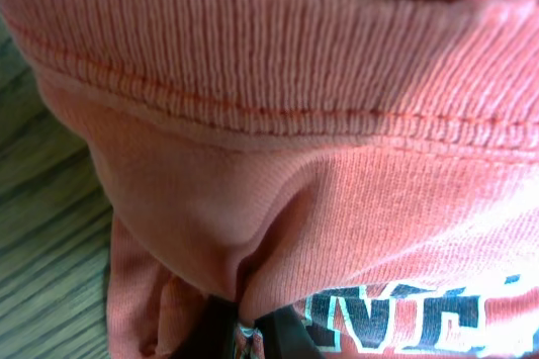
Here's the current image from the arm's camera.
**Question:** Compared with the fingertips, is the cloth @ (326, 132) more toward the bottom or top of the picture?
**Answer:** Top.

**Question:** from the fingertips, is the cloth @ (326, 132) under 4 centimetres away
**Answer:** No.

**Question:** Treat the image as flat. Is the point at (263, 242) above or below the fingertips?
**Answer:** Above.

